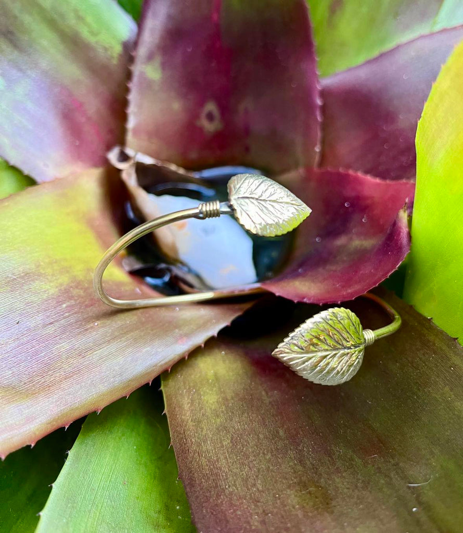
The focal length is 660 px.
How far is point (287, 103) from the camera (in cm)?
17.9
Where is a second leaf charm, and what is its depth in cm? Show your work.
Location: (325, 347)
Edge pixels: (282, 362), (369, 331)
Size in pixels = √((369 − 282)² + (362 − 331)²) = 92 px
Actual size ≈ 1.9 cm
Depth = focal length × actual size / size in pixels = 660 × 1.9 / 92 = 13.6 cm
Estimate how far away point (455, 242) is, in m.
0.14
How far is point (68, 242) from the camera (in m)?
0.16
